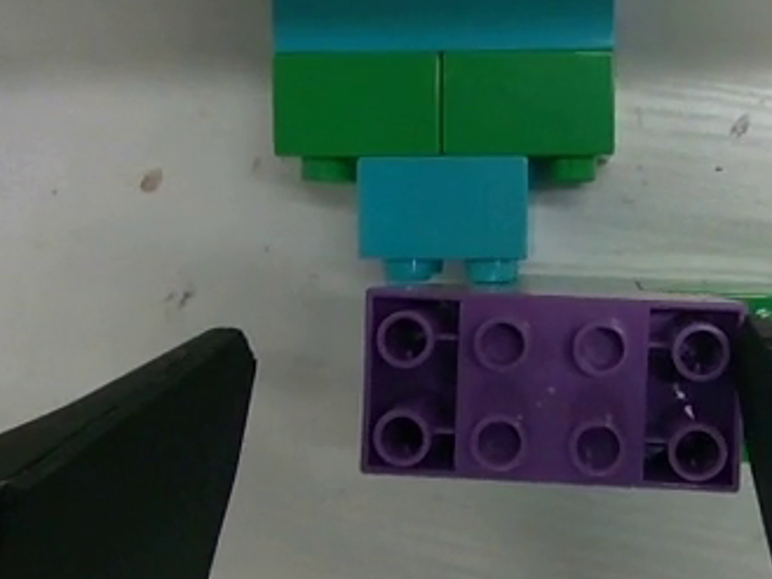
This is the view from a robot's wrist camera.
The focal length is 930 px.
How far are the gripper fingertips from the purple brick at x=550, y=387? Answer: about 1.3 cm
